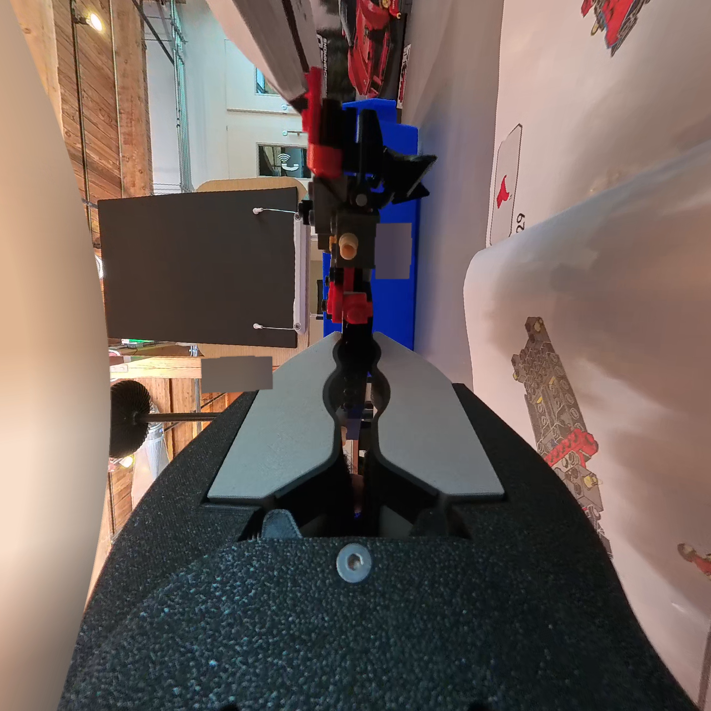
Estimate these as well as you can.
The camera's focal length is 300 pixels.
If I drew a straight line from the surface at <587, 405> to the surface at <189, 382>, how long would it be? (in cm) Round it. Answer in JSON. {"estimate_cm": 529}
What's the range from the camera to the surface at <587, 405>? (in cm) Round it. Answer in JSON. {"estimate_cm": 10}
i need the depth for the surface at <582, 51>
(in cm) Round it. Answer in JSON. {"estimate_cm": 11}
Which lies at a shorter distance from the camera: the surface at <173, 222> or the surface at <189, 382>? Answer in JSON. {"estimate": "surface at <173, 222>"}
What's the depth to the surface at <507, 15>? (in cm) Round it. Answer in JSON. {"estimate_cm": 16}
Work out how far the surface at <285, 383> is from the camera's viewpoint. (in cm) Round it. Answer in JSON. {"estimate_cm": 10}
